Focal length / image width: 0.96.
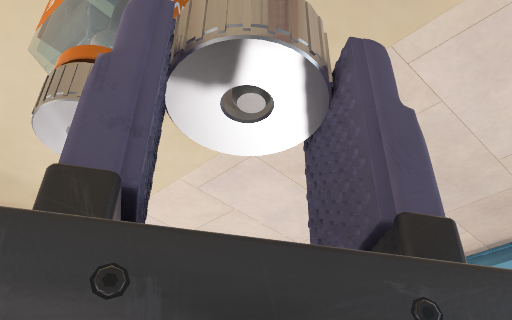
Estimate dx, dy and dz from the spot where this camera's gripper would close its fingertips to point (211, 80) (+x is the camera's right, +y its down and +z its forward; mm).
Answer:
(-8, 3, -13)

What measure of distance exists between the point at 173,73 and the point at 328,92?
3.7 centimetres

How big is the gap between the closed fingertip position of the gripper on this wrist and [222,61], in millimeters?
18

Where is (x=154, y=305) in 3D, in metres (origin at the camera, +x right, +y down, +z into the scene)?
(-0.013, 0.018, 0.061)

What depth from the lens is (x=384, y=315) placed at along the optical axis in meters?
0.067

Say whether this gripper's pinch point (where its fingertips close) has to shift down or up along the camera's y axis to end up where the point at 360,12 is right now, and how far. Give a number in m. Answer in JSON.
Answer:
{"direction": "up", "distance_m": 0.090}

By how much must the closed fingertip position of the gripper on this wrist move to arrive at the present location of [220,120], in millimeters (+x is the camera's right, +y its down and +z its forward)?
(-7, 12, -2)

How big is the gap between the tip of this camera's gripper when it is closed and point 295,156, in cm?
160.9

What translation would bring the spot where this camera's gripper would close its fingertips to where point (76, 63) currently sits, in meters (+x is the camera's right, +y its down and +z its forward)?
(-0.074, -0.019, 0.079)

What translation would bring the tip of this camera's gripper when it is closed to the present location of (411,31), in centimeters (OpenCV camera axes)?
(12.5, -7.9, 25.8)

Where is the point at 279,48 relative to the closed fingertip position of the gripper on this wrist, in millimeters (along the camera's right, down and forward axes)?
(7, -3, -21)

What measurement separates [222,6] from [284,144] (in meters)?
0.041

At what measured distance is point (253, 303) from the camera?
0.064m

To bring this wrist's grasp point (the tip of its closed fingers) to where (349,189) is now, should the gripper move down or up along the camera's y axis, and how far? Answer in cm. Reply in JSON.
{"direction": "down", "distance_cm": 2.8}

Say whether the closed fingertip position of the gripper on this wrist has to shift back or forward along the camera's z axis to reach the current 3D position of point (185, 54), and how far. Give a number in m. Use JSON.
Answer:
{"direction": "back", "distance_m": 0.018}

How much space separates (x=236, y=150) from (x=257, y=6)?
0.041m

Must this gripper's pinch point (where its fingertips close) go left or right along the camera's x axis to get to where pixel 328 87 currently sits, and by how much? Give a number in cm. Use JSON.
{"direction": "right", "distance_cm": 2.0}

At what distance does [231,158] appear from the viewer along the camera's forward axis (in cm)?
174.7

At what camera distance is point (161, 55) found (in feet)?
0.325

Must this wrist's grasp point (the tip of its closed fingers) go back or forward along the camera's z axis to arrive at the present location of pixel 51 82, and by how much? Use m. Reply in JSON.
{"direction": "forward", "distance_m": 0.077}
